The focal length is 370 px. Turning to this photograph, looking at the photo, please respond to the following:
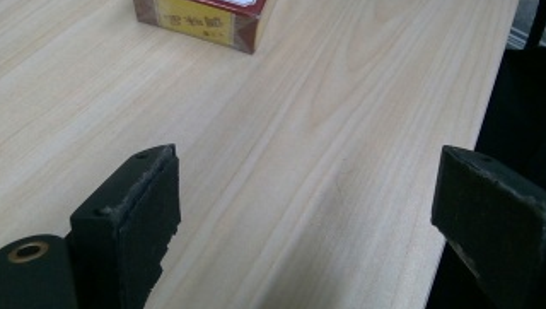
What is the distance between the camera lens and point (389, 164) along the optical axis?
16.1 cm

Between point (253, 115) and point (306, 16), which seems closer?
point (253, 115)

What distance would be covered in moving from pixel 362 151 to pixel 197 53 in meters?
0.088

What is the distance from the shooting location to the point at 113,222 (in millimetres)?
65

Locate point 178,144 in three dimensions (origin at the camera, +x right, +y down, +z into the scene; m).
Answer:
(-0.038, -0.004, 0.150)

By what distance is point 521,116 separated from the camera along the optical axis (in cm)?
27.4

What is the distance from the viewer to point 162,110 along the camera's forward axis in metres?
0.157

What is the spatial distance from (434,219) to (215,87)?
10.8 cm

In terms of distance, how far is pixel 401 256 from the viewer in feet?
0.466

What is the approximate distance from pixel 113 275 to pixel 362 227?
3.99 inches

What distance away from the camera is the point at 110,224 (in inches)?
2.53

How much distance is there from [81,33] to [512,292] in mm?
186

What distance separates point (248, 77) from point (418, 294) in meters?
0.114

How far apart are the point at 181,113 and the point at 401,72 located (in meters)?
0.111

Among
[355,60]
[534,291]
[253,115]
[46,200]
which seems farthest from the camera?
[355,60]

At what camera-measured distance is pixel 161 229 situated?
8.5 centimetres

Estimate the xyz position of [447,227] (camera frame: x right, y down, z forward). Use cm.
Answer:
(4.3, 1.8, 9.2)

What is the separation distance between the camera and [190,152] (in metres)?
0.149

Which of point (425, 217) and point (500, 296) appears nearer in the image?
point (500, 296)

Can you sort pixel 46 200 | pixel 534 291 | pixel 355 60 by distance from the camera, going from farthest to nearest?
1. pixel 355 60
2. pixel 46 200
3. pixel 534 291

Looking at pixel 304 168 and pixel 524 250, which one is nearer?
pixel 524 250

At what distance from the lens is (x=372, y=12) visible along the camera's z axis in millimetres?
205

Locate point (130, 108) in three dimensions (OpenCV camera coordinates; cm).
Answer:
(-6.0, -1.9, 15.5)
